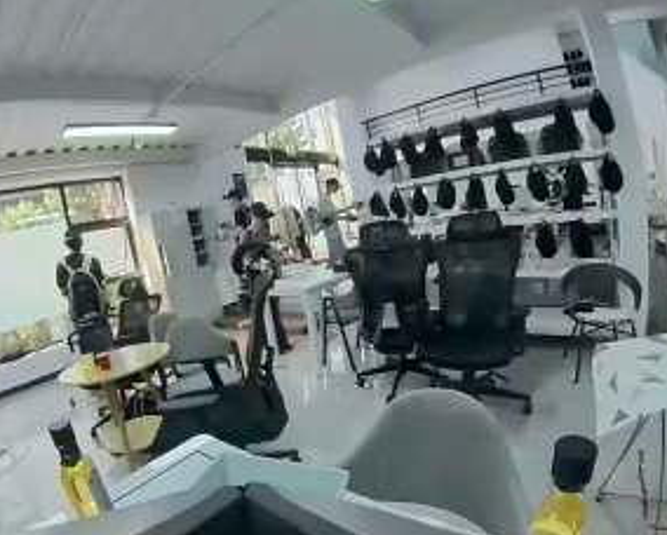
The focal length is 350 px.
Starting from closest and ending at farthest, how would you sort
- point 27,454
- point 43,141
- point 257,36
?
1. point 27,454
2. point 257,36
3. point 43,141

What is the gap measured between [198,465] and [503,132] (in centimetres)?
292.9

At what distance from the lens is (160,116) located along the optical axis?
3.652 metres

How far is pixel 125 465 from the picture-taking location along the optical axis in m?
1.709

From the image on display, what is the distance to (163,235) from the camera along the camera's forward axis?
437.1 cm

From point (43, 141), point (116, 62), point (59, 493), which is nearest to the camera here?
point (59, 493)

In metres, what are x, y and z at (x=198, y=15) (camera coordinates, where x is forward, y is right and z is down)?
(2.231, -0.874, -1.878)

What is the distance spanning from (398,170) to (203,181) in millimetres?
3176

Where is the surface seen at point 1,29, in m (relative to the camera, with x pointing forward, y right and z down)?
(1.435, -1.938, -1.627)

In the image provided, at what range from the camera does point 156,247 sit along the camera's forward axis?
4.327 metres

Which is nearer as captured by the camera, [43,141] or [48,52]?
[48,52]

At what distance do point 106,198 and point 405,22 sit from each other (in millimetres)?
4251

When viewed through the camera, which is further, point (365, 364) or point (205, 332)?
point (365, 364)

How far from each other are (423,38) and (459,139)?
3.584 feet

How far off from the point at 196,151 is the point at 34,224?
101.63 inches

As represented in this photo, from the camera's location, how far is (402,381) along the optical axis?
246.5 cm

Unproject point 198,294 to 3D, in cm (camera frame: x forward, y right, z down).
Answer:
(474.2, -188.8, 36.1)

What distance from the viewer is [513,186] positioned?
8.944 ft

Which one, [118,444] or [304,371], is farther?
[304,371]

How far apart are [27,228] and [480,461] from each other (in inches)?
202.81

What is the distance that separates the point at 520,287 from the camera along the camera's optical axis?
10.234 ft

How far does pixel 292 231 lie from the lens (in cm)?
555.8

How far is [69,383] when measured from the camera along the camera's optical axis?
1.293 m
